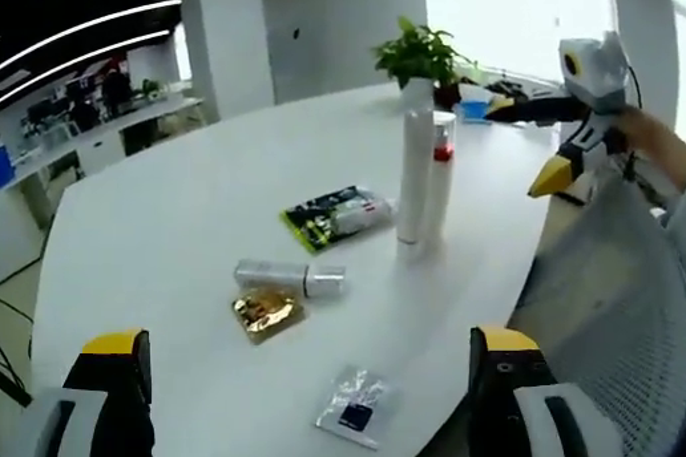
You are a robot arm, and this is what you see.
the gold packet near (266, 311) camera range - 11.1 inches.
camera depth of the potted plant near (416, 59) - 34.0 inches.
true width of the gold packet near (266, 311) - 2.5 inches.
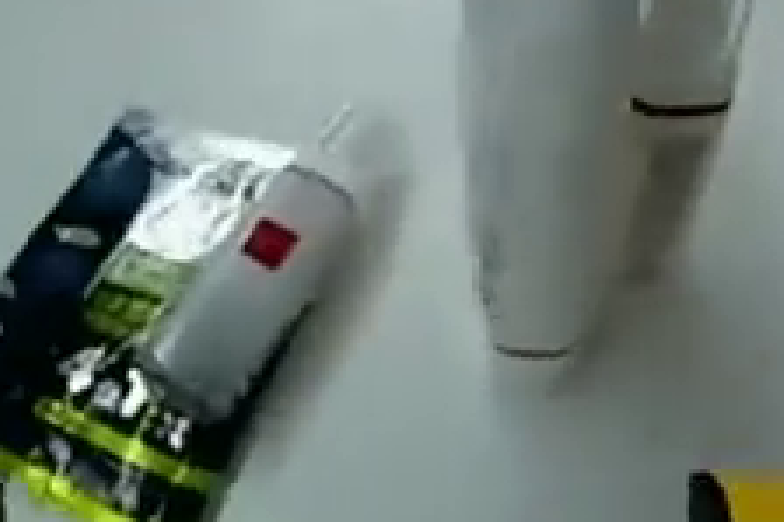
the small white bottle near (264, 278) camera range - 8.5 inches.
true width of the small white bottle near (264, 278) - 1.3 inches.
